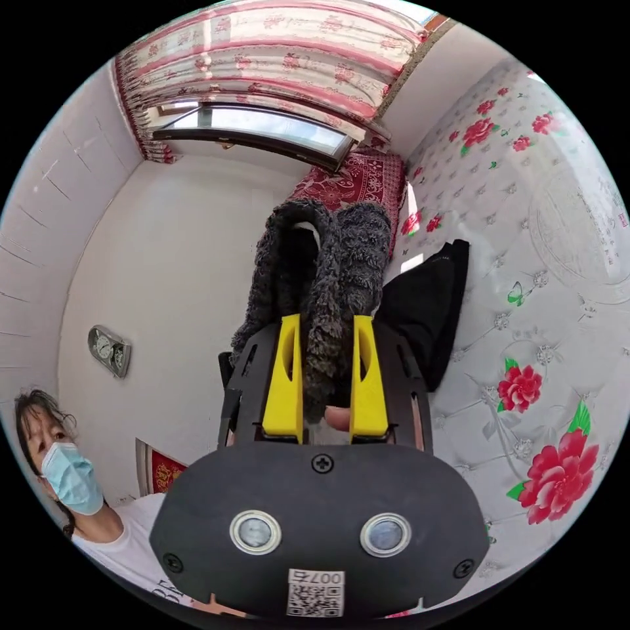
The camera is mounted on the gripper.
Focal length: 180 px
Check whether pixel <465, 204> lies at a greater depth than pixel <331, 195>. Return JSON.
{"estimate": false}
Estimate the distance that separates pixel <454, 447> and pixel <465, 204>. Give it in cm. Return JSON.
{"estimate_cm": 59.7}
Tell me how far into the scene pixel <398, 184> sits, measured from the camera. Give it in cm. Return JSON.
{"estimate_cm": 77.0}
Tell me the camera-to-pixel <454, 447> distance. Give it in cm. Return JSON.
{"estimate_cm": 21.9}
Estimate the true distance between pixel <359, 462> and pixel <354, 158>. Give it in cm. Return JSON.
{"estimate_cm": 119.7}
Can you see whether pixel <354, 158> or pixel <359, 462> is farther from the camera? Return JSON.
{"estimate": "pixel <354, 158>"}
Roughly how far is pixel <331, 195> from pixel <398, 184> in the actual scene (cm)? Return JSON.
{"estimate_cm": 39.0}
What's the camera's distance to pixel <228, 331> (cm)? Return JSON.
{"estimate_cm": 101.2}
